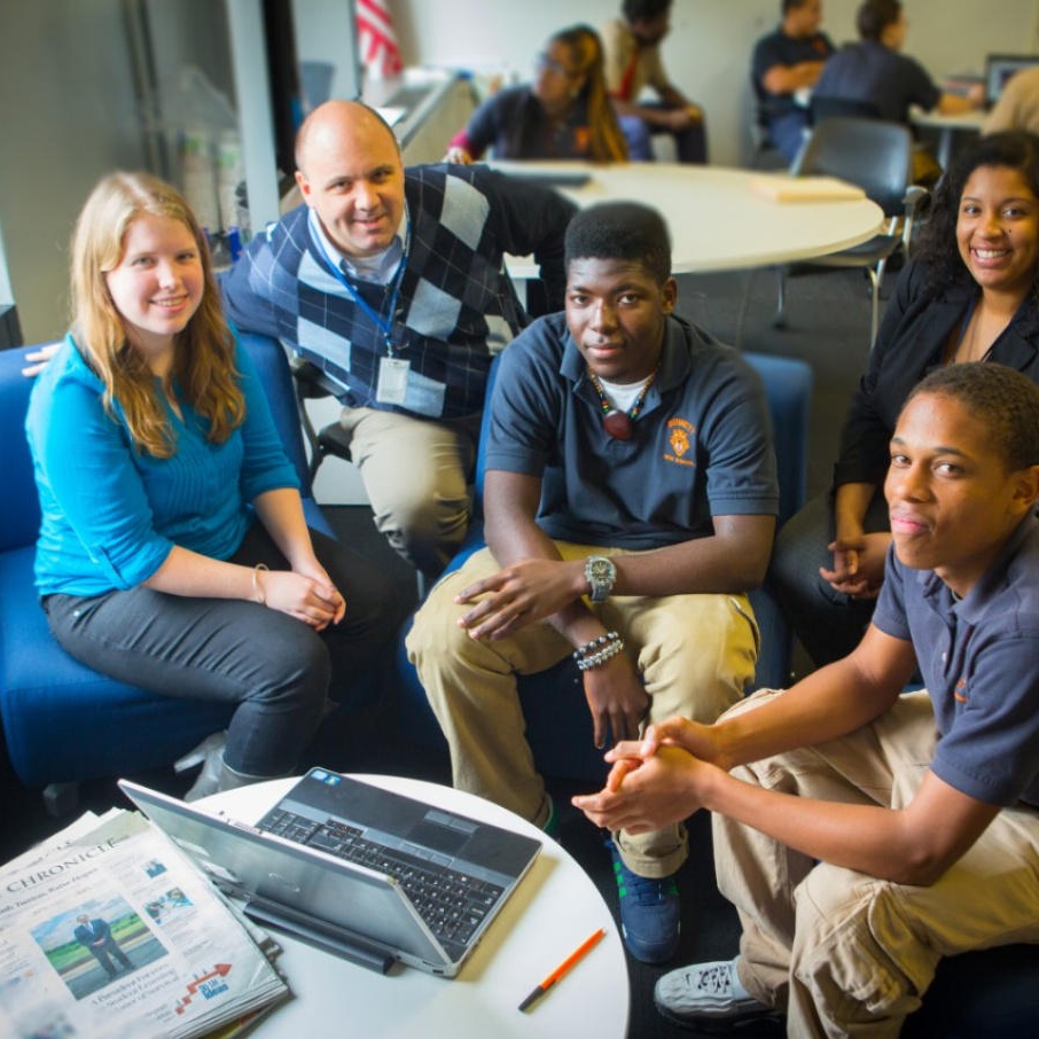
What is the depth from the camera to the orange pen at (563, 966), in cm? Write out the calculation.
Edge pixels: (520, 1011), (604, 929)
Real size across the view ≈ 11.3 cm
Apparent size = √((604 - 520)² + (1011 - 929)²) = 117 px
Focal length ≈ 1140 px
Distance from the camera = focal length · real size / apparent size = 1140 · 11.3 / 117 = 110.1 cm
